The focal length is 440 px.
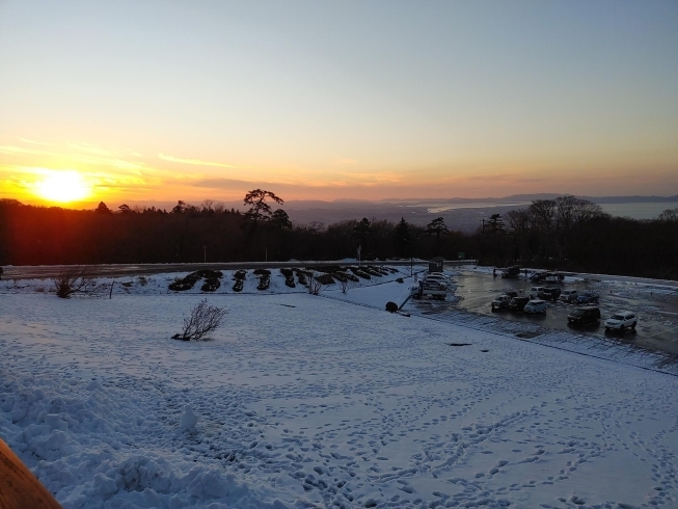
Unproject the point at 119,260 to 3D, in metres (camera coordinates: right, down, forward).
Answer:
(-27.52, 0.72, 54.91)

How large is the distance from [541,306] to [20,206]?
7183 cm

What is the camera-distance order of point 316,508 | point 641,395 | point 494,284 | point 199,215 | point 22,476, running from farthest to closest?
point 199,215
point 494,284
point 641,395
point 316,508
point 22,476

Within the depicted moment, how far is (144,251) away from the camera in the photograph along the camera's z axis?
189ft

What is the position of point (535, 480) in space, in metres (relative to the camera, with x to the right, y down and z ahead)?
(3.18, 3.66, 7.08)

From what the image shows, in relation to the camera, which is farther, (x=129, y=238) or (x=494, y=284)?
(x=129, y=238)

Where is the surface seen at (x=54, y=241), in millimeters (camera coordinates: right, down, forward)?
(-34359, -1567, 52781)

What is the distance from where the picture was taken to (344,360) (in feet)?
48.5

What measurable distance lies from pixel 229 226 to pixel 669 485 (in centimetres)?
6700

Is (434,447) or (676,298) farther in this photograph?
(676,298)

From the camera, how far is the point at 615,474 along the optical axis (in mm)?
7668

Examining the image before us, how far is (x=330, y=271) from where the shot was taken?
4191 centimetres

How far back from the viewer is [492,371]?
49.3 feet

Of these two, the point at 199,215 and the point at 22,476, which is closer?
the point at 22,476

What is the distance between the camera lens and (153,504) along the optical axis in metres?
5.00

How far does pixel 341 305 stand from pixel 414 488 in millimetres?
22077

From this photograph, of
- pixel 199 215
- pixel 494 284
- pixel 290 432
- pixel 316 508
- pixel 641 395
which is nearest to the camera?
pixel 316 508

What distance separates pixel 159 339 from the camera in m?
15.8

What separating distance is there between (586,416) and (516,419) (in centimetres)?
214

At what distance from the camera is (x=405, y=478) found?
6.75m

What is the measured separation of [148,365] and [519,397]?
10.2 metres

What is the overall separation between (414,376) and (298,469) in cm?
747

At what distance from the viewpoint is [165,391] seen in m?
9.57
